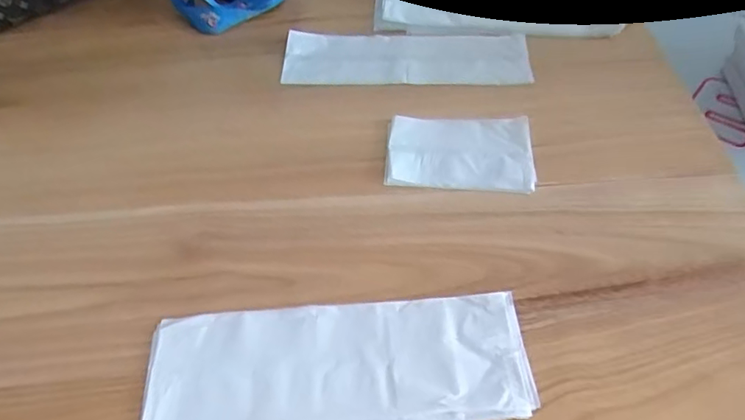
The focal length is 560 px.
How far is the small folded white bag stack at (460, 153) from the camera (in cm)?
50.1
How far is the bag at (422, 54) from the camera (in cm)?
58.2
